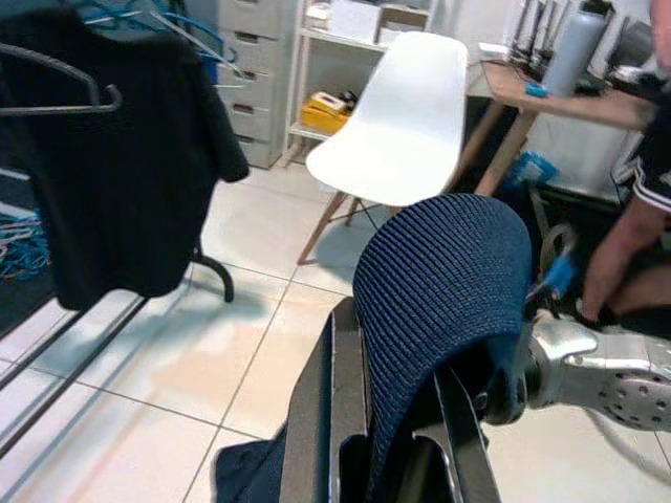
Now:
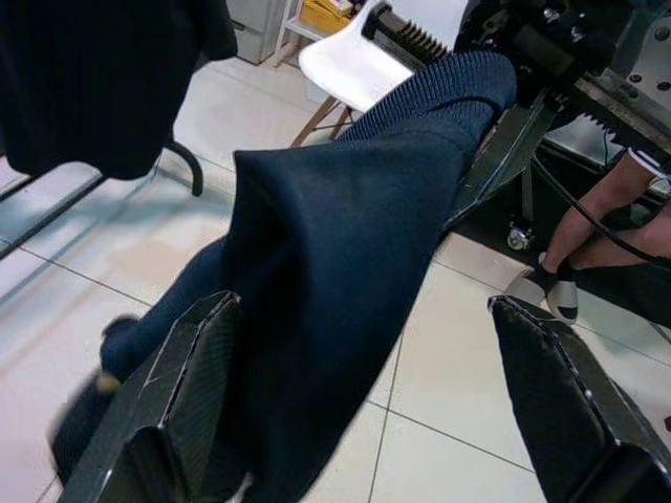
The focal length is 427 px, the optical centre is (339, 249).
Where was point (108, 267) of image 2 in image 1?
[155, 386]
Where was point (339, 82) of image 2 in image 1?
[345, 176]
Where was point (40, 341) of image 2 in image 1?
[98, 471]
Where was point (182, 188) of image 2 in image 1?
[215, 296]
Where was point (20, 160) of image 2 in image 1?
[69, 299]
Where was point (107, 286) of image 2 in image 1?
[156, 406]
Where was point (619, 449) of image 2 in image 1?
on the gripper
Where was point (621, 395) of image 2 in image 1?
on the gripper
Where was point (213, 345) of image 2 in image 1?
on the gripper
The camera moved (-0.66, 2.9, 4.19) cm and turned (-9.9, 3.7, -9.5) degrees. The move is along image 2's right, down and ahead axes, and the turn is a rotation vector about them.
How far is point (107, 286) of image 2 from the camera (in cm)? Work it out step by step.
In image 1: (156, 406)
Lens distortion: small
With the camera's turn undone = (156, 406) rotated by (9.9, -3.7, 9.5) degrees = (113, 297)
Parallax in y = 297 - 286 = 11 px
Pixels from centre = 297 - 249 = 48 px
Depth = (focal length * move down - pixels from centre * move ahead) / parallax = (427 * 2.9 - 48 * 4.19) / 11 = (1238.3 - 201.12) / 11 = 1037.18 / 11 = 94.3 cm
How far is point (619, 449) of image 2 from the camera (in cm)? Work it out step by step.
In image 1: it moves with the camera, so can't triangulate
Estimated depth ≈ 6.5 cm
